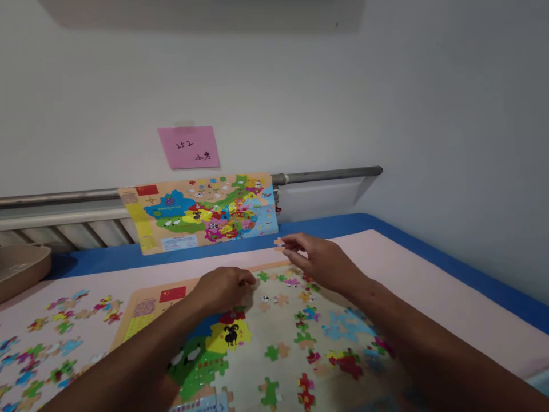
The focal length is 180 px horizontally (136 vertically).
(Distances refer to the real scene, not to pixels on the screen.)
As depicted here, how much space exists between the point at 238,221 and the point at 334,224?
1.177 ft

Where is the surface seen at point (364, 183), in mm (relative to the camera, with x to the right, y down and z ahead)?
(345, -115, 766)

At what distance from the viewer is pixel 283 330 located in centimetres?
30.8

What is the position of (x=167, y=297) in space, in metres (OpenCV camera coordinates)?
(-0.229, 0.264, 0.356)

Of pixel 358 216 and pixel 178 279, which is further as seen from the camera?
pixel 358 216

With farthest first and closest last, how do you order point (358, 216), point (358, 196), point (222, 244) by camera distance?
point (358, 196), point (358, 216), point (222, 244)

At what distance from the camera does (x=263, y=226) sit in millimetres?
592

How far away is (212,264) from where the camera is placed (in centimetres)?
45.4

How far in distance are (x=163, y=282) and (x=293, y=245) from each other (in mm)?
329

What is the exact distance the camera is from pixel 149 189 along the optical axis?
45.2 centimetres

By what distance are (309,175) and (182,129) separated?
402mm

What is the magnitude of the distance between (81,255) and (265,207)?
24.06 inches

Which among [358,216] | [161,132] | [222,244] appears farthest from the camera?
[358,216]

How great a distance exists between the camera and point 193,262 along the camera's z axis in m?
0.464

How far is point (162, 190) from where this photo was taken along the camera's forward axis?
1.520 ft

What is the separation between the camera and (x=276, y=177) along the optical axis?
1.832 feet

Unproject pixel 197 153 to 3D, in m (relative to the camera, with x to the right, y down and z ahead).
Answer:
(-0.221, -0.202, 0.499)

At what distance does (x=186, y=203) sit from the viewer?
1.636 feet

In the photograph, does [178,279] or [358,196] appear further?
[358,196]

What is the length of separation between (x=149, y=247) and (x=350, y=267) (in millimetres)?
531

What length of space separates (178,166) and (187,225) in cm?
23.7

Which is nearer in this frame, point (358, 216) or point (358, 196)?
point (358, 216)

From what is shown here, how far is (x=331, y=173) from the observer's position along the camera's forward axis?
0.613 m
